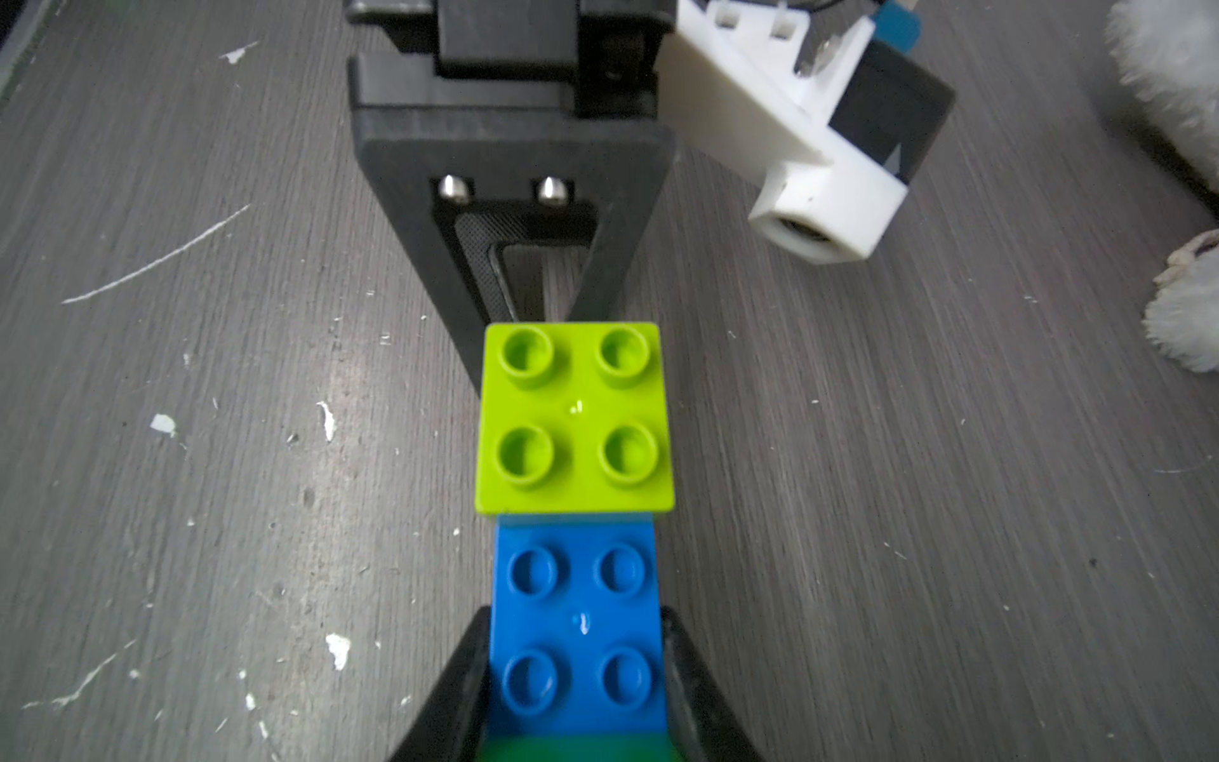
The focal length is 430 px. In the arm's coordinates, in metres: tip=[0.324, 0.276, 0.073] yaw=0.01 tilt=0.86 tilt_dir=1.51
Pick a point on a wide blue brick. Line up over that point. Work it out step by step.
Wide blue brick: at (577, 627)
Going straight down, the gripper lands at: (592, 627)
Error right in the image ≈ -0.005 m
Error up in the image ≈ 0.002 m
Image right, in the arm's axes = (cos(yaw), sin(yaw)) = (cos(0.01), sin(0.01)) = (1.000, 0.010)
Image up, in the arm's axes = (-sin(yaw), cos(yaw)) = (-0.010, 1.000)
Move = error right · image right + error up · image up = -0.005 · (1.000, 0.010) + 0.002 · (-0.010, 1.000) = (-0.005, 0.002) m
New position = tip + move = (0.324, 0.276) + (-0.005, 0.002) = (0.319, 0.278) m
Distance to move = √((-0.005)² + 0.002²) = 0.005 m
Lined up already (within 0.02 m)? 0.005 < 0.02, so yes
